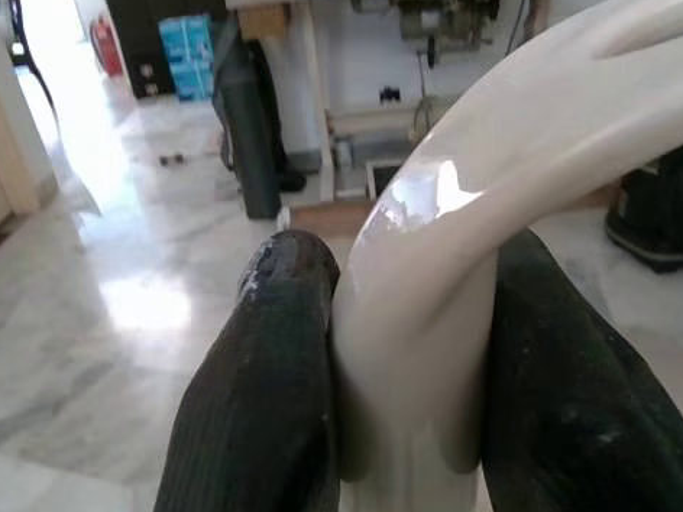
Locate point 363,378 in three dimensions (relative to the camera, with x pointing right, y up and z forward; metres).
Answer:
(0.003, -0.014, 0.068)

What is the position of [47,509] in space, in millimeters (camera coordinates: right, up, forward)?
(-506, -436, 989)

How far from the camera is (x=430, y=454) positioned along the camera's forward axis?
0.073 metres

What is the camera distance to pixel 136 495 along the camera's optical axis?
997 mm

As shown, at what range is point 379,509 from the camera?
0.080 metres

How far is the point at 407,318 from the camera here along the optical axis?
6.1 cm

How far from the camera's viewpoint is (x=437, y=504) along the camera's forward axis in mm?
81

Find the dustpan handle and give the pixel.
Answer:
(475, 198)

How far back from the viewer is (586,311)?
0.236 feet

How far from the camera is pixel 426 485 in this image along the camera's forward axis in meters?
0.077

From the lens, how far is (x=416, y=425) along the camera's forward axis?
0.070m

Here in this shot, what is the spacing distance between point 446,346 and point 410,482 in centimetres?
2.4
